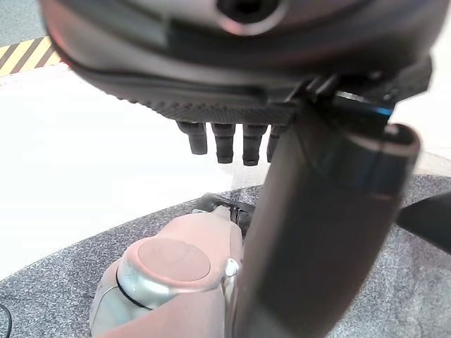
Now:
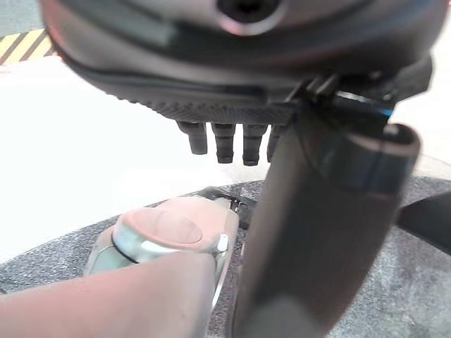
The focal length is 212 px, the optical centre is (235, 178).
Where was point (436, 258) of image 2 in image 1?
[440, 257]
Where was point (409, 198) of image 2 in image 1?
[411, 197]
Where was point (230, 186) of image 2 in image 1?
[229, 193]
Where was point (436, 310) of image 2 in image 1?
[441, 309]
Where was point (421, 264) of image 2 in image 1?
[424, 263]
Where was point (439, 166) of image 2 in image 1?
[440, 163]
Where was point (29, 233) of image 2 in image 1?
[29, 248]
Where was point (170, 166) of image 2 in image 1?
[167, 174]
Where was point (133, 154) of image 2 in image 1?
[129, 164]
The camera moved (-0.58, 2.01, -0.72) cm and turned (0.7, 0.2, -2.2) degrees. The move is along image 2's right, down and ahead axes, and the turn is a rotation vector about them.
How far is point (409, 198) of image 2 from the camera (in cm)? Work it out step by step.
Match in image 1: (411, 197)
Lens distortion: small
Corrected for the turn = (411, 197) rotated by (-0.7, -0.2, 2.2) degrees = (409, 206)
Disparity in y = 206 - 198 = 8 px, too small to triangulate
Depth ≈ 53.7 cm
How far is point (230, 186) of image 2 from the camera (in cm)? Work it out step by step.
Match in image 1: (229, 193)
Lens distortion: small
Corrected for the turn = (229, 193) rotated by (-0.7, -0.2, 2.2) degrees = (228, 195)
Disparity in y = 195 - 186 = 9 px, too small to triangulate
Depth ≈ 52.1 cm
